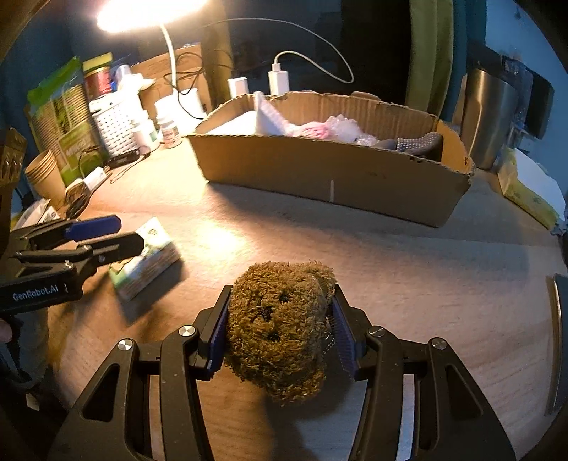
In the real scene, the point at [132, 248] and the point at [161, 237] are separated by 2.8 centimetres, point to point.
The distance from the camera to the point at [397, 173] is 13.8 centimetres.
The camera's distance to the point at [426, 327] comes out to 11.5 centimetres.
